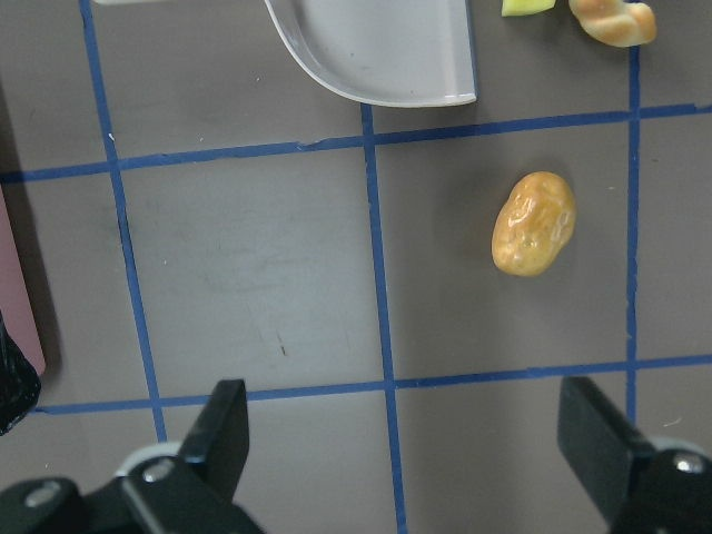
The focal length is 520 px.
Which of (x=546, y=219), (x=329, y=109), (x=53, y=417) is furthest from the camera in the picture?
(x=53, y=417)

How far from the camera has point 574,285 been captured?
0.50m

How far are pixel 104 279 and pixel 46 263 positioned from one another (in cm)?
5.8

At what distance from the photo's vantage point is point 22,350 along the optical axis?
1.614 feet

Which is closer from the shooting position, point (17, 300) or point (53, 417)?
point (17, 300)

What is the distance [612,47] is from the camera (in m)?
0.45

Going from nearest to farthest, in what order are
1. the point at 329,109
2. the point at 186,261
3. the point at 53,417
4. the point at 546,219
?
the point at 546,219, the point at 329,109, the point at 186,261, the point at 53,417

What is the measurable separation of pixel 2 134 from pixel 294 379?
35.7 cm

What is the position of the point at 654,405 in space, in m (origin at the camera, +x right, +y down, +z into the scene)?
(0.290, 0.141, 0.520)

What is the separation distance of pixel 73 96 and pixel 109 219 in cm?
11.5

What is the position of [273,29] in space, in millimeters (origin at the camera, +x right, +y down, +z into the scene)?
(-81, -206, 456)

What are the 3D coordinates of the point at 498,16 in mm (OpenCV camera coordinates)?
(116, -216, 450)

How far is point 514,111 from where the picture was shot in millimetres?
466

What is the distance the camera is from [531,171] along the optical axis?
18.76 inches

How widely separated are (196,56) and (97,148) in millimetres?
126

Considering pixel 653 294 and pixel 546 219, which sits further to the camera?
pixel 653 294

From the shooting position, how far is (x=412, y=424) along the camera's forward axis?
20.85 inches

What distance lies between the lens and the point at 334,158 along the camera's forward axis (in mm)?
477

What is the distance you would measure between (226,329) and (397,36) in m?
0.32

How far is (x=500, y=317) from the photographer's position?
0.51 m

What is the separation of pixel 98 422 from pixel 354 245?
32.4cm

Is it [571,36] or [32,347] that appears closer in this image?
[571,36]

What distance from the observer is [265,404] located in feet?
1.73
